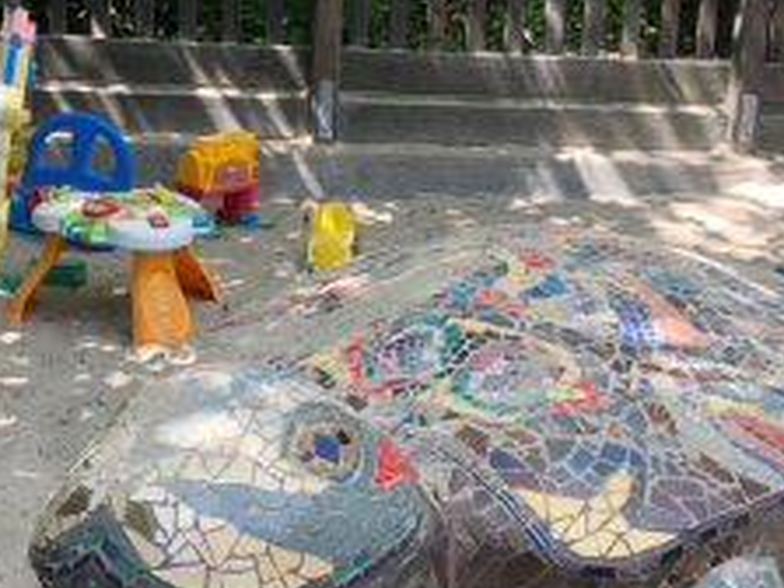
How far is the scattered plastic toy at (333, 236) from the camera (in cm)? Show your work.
Edges: (324, 201), (324, 270)
Actual size ≈ 30.0 cm
Apparent size = 270 − 201 = 69 px
Focal length ≈ 1170 px
Distance from the camera = focal length × actual size / apparent size = 1170 × 30.0 / 69 = 508.7 cm
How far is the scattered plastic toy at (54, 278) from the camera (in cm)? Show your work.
Edges: (0, 277), (88, 275)
Actual size ≈ 38.3 cm
Apparent size = √((88 − 0)² + (277 − 275)²) = 88 px
Distance from the camera = focal length × actual size / apparent size = 1170 × 38.3 / 88 = 509.2 cm
